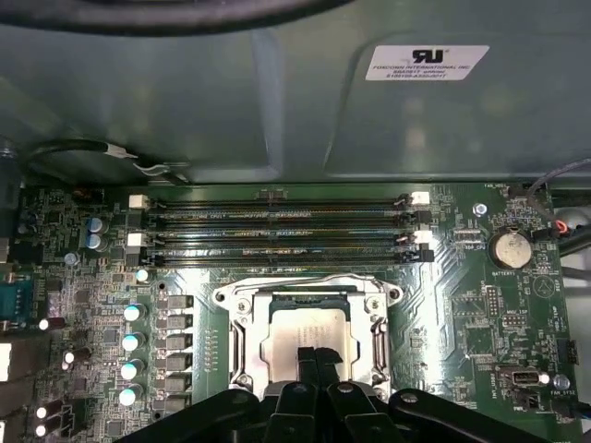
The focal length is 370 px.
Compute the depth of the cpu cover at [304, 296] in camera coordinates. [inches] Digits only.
7.6
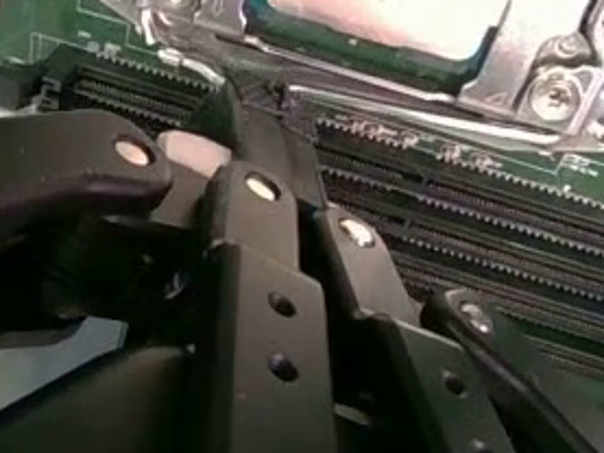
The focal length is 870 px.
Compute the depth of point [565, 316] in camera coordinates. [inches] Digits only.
7.2
